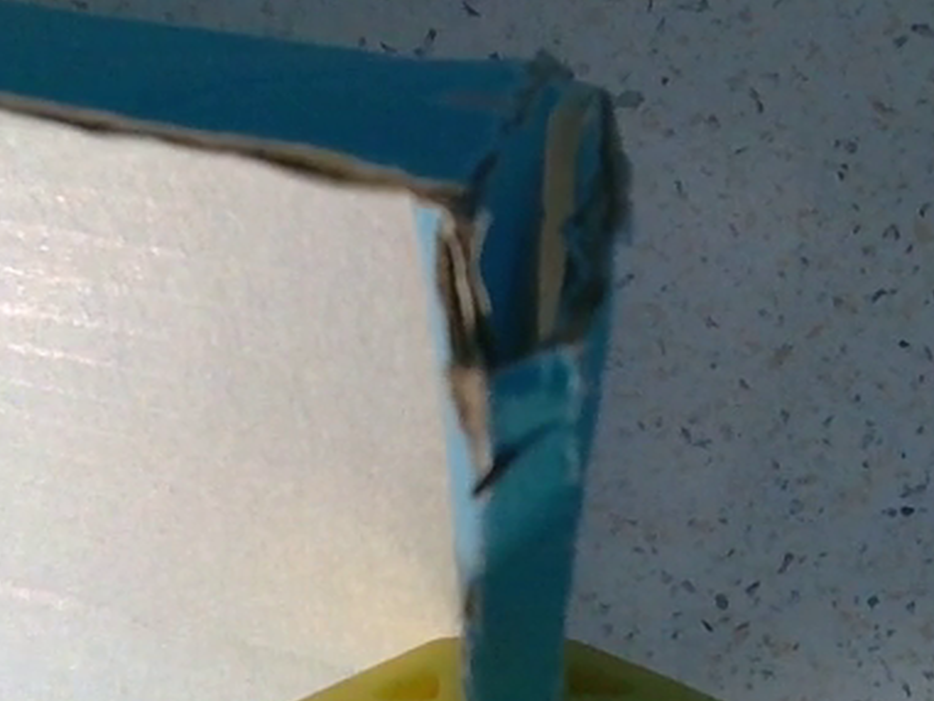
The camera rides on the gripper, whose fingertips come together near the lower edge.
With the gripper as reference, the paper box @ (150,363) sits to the left.
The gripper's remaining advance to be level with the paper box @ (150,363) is 6.6 centimeters.
